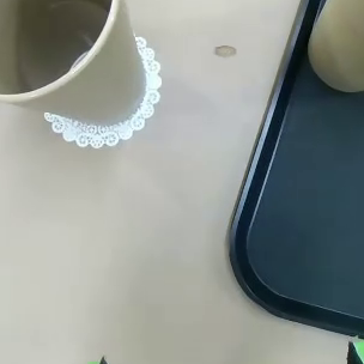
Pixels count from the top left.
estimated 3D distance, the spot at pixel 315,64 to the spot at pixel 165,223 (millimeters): 163
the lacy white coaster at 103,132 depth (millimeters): 325
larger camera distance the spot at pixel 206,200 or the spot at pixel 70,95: spot at pixel 206,200
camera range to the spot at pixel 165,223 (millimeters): 323
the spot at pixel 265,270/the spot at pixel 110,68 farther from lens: spot at pixel 265,270
